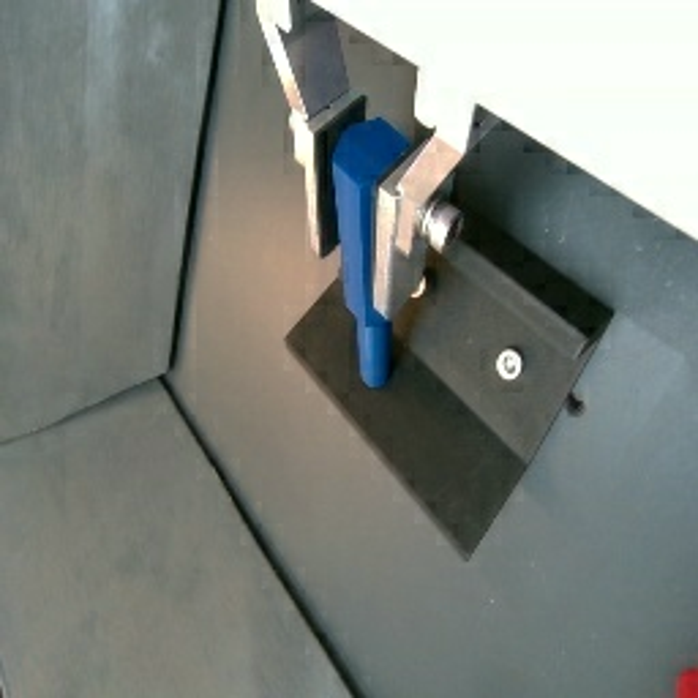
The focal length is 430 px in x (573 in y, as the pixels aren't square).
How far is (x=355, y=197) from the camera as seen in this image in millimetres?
127

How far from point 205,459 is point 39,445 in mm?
183

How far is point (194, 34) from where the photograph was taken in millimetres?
279

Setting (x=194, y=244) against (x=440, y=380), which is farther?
(x=194, y=244)

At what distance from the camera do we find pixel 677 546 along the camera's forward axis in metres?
0.157

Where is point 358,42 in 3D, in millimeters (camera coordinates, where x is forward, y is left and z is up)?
(217, -9, 118)

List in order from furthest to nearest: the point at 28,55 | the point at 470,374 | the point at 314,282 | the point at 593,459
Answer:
the point at 28,55, the point at 314,282, the point at 470,374, the point at 593,459

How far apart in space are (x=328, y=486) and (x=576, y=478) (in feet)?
0.483

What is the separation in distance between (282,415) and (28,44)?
249mm

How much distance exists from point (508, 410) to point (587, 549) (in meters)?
0.054

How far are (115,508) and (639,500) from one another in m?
0.371

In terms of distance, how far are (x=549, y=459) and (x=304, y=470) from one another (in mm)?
159

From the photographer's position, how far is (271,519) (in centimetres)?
32.1

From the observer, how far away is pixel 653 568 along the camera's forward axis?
0.533 feet

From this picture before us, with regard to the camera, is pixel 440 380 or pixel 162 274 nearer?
pixel 440 380

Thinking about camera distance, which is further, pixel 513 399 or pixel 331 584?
pixel 331 584

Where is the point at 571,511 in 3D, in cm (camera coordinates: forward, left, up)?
(17.9, -9.8, -5.2)

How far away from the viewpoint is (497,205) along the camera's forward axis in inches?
7.22

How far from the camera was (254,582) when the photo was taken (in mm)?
315

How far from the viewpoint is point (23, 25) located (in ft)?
0.902

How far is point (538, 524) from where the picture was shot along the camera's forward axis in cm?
18.9

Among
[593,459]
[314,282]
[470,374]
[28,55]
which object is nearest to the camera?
[593,459]

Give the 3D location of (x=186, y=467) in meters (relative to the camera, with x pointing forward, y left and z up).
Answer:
(0.361, 0.131, -0.076)
